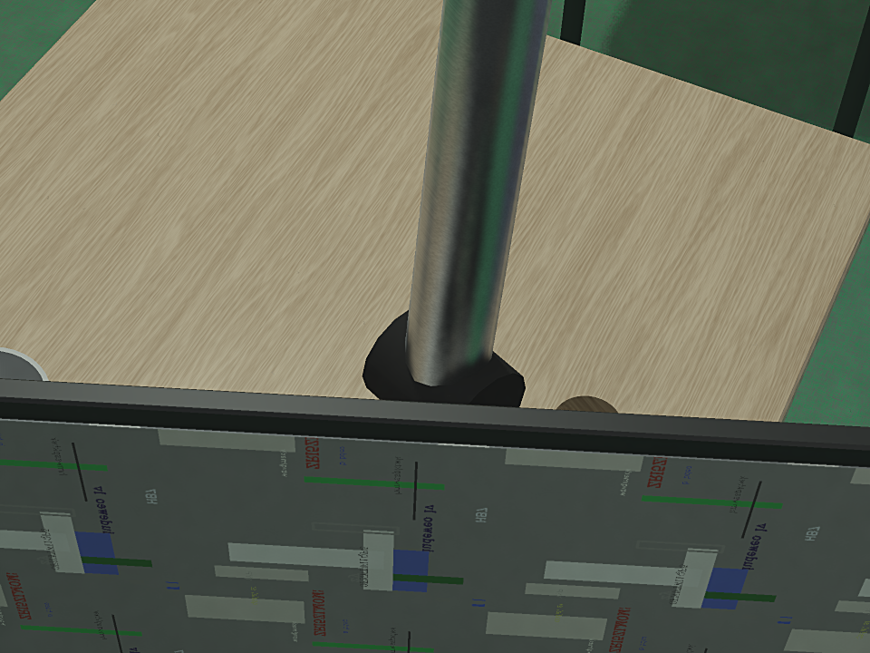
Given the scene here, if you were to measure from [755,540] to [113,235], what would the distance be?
0.758 meters

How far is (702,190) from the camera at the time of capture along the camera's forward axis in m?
1.219

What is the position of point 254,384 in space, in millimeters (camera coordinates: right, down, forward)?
(-118, 37, 1095)

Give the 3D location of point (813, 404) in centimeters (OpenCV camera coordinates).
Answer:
(45.6, 9.4, 202.7)

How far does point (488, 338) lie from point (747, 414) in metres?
0.306

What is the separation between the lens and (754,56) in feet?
7.945

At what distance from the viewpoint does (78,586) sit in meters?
0.536

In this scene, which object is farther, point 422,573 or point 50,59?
point 50,59

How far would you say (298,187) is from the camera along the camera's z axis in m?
1.208

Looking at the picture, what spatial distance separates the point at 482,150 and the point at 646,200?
48.7cm

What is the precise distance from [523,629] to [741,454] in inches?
4.57

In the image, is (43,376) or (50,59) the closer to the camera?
(43,376)

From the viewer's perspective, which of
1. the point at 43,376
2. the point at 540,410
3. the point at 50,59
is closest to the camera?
the point at 540,410

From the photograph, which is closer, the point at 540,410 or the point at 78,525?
the point at 540,410

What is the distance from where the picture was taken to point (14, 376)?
3.338 ft

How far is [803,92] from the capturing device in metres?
2.377

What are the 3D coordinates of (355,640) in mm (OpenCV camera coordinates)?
(-26, 104, 556)

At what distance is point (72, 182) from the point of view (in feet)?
3.950

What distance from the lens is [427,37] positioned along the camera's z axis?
1.315 metres

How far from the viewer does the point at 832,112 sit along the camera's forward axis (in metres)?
2.353

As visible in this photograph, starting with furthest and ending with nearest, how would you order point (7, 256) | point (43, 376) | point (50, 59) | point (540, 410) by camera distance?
1. point (50, 59)
2. point (7, 256)
3. point (43, 376)
4. point (540, 410)

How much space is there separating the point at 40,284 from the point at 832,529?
76.2cm

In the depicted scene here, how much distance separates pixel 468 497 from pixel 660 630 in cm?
9.6
